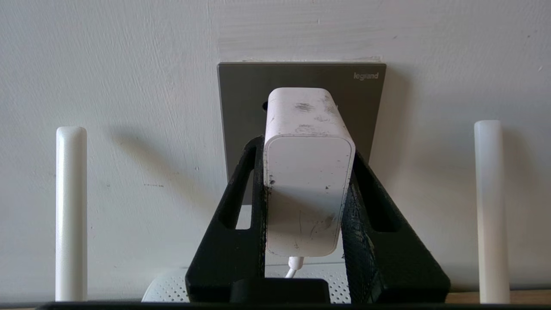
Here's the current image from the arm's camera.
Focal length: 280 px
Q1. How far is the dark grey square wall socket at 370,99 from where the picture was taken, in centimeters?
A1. Roughly 15.1 cm from the viewpoint.

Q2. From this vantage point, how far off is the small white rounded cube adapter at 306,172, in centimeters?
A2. Its depth is about 9.7 cm.

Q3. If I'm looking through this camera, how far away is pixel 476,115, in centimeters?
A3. About 16.8 cm.

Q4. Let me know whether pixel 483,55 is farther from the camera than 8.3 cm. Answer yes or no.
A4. yes

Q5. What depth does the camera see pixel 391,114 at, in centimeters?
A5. Pixel 391,114 sits about 16.4 cm away.

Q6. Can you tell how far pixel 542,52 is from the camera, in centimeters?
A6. Somewhere near 15.4 cm.

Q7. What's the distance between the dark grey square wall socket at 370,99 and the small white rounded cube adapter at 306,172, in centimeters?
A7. I get 7.7 cm.

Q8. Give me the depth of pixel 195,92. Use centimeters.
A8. Estimated at 15.8 cm.

